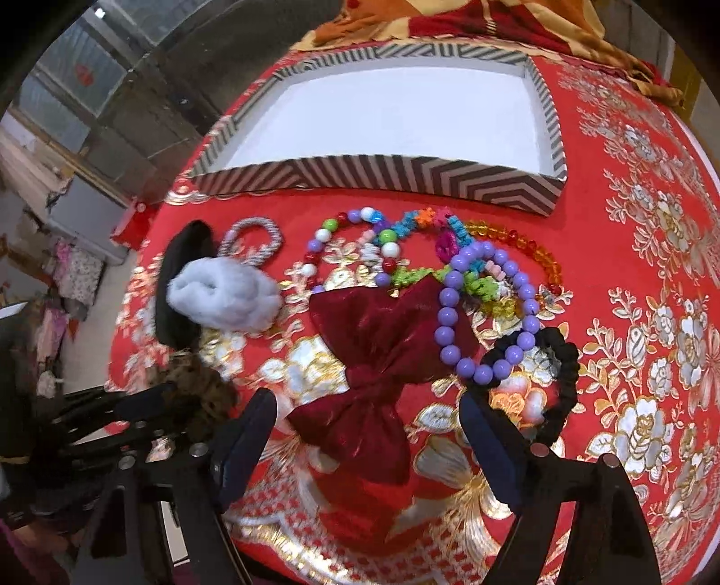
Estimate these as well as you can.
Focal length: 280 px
The nearer to the camera, of the surface at (501, 433) and the surface at (447, 87), is the surface at (501, 433).
In this image, the depth of the surface at (492, 333) is roughly 5 inches.
Between the surface at (293, 264) and the surface at (408, 406), the one closer to the camera is the surface at (408, 406).
From the viewpoint of this photo, the surface at (392, 445) is 5 inches away.
